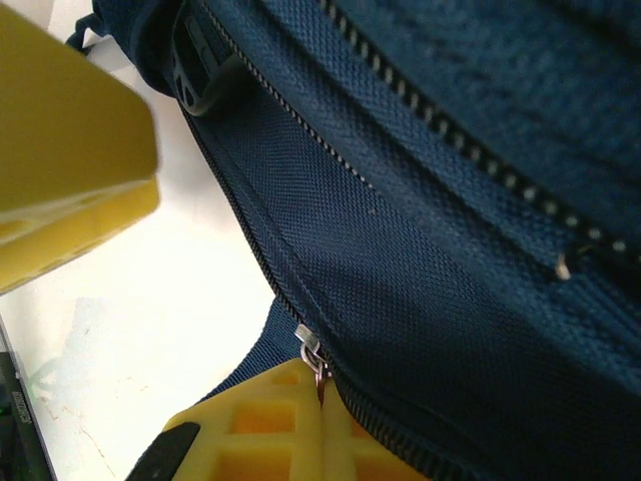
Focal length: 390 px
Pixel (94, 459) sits 0.217 metres from the camera.
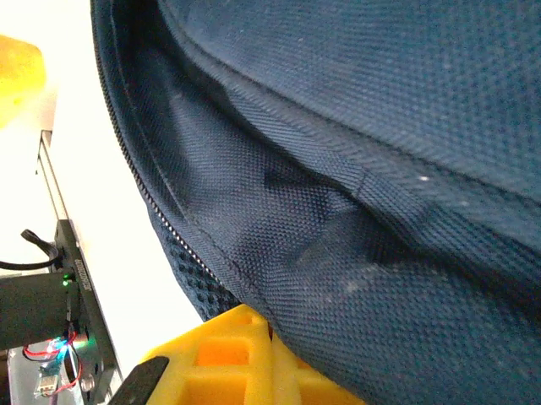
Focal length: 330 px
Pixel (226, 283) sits 0.077 metres from the camera.
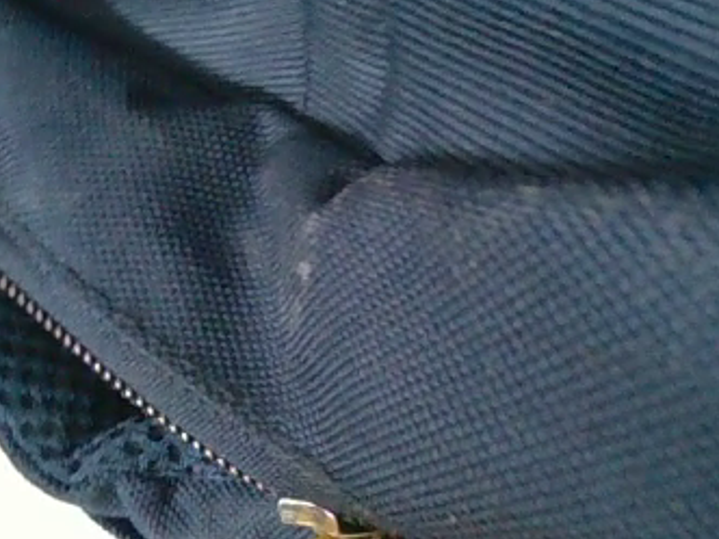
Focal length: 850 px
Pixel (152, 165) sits 0.089 metres from the camera.
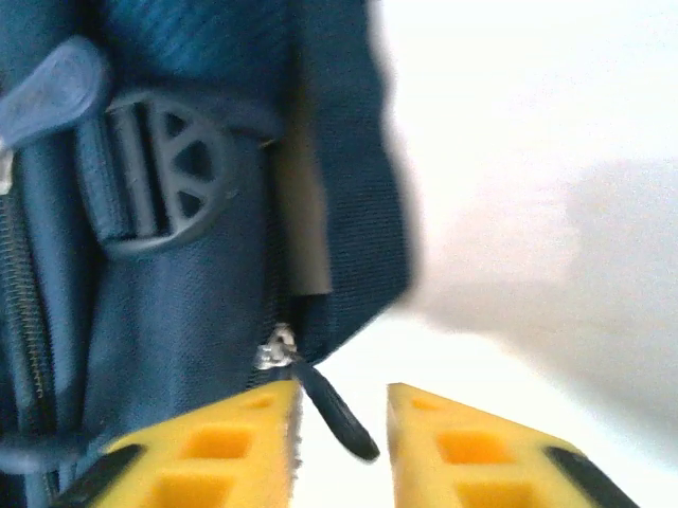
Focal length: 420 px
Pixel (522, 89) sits 0.097 metres from the camera.
